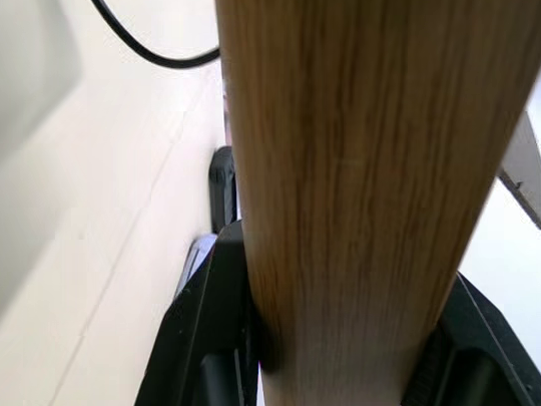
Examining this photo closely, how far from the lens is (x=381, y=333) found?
6.1cm

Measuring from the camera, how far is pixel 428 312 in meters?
0.059

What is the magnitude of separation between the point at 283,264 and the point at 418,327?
0.024 metres

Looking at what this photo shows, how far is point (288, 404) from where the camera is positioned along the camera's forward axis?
0.077 metres

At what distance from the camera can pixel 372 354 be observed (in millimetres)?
64

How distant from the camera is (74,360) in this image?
233 millimetres

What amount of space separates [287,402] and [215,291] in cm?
2.9

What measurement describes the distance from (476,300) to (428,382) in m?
0.016

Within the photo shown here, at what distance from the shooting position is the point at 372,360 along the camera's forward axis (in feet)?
0.213

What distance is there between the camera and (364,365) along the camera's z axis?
6.6cm

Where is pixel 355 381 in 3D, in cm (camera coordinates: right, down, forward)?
(1.5, 3.1, 6.9)

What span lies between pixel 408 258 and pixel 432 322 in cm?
1.4

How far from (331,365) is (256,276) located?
21 millimetres

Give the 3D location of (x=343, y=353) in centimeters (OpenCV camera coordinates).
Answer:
(1.2, 2.4, 6.4)

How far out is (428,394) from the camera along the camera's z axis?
65 millimetres

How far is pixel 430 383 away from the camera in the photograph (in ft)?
0.210

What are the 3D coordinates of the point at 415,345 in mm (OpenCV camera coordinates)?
(23, 23, 63)
